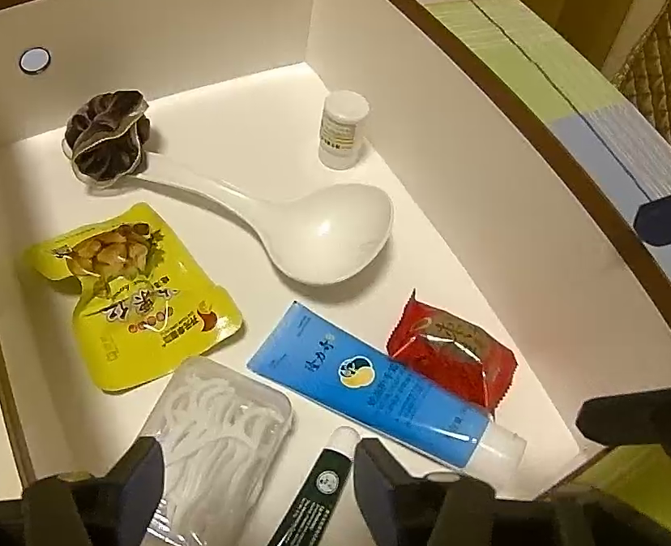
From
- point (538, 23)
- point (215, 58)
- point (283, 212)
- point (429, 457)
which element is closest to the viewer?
point (429, 457)

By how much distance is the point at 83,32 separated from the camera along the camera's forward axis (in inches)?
12.71

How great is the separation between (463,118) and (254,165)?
138 millimetres

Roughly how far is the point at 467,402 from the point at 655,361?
9.3 centimetres

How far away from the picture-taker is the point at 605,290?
0.251m

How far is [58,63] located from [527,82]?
366 mm

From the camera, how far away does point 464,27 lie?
0.513 meters

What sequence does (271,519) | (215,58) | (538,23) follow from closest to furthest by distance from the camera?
(271,519) → (215,58) → (538,23)

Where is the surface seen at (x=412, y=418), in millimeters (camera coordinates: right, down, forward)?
(36, 67, 274)

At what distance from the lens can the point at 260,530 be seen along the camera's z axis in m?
0.252

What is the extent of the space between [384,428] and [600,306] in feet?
0.380

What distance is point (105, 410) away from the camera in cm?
27.0

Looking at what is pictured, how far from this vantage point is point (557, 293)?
0.283m

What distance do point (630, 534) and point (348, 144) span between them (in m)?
0.309

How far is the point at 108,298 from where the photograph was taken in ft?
0.951

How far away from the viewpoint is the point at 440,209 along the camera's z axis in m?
0.356

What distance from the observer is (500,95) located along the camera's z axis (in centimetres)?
27.8

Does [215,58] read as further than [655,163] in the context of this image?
No

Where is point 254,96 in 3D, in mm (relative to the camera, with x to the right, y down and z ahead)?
(-55, -125, 412)

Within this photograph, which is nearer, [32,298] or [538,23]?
[32,298]

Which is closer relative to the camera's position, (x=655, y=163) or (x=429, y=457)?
(x=429, y=457)

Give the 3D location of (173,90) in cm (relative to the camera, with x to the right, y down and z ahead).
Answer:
(-11.1, -12.9, 39.8)

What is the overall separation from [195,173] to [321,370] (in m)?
0.140
